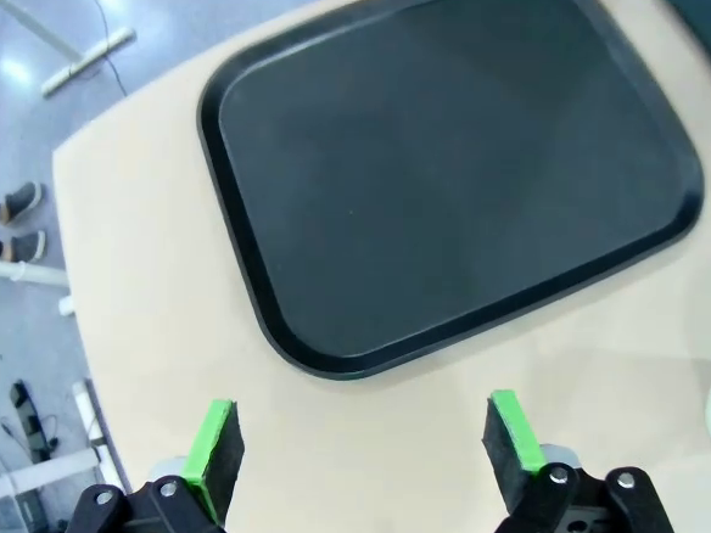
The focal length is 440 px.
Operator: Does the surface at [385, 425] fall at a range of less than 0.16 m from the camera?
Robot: nope
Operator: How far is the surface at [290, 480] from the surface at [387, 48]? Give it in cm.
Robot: It comes to 32.4 cm.
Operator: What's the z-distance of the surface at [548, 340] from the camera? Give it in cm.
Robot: 26.8 cm, roughly.
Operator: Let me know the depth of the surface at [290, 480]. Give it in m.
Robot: The camera is 0.277 m from the surface at [290, 480].
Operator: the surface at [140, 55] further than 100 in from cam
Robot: nope
